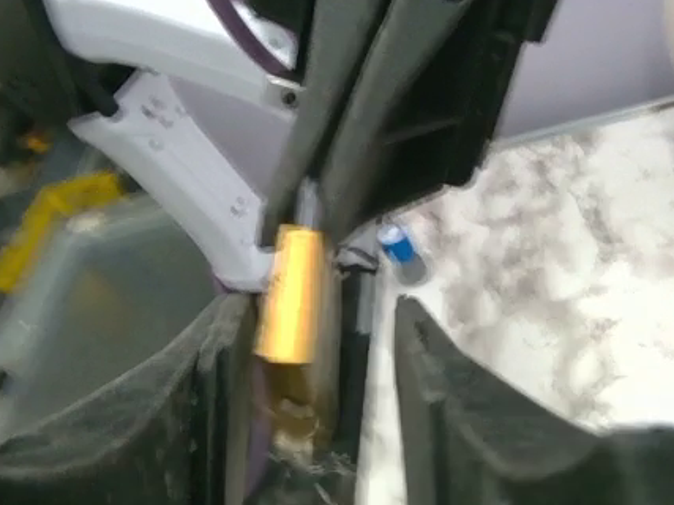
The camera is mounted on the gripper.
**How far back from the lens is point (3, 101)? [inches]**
118.1 in

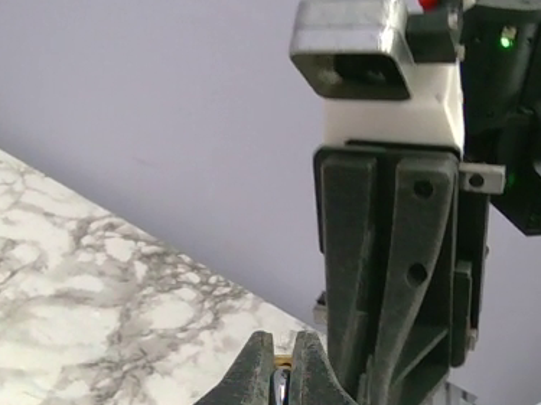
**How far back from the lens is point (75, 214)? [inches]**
32.4 in

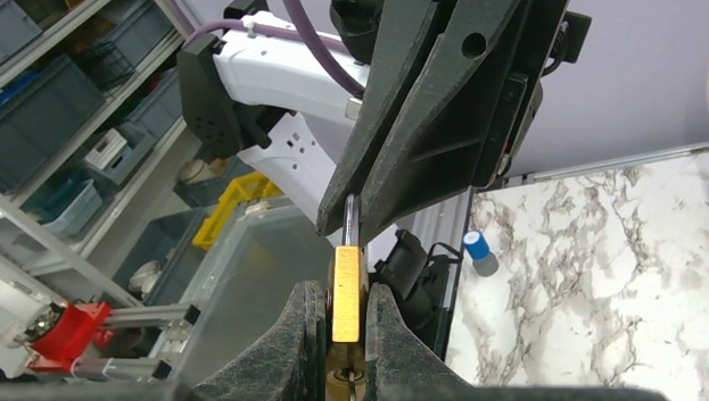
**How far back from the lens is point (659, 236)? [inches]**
22.5 in

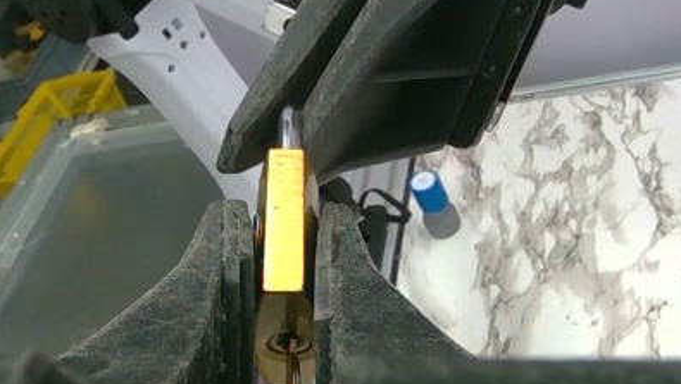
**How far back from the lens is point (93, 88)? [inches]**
96.0 in

